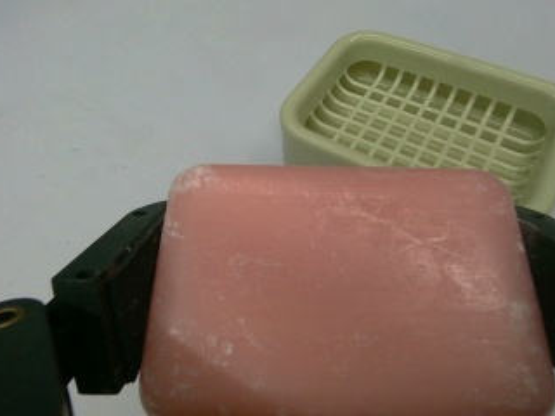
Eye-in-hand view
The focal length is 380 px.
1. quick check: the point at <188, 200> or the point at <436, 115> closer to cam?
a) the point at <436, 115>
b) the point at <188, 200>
b)
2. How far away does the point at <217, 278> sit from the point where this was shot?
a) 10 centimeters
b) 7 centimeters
b)
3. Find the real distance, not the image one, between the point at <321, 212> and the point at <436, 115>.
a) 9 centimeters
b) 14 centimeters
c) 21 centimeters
b)
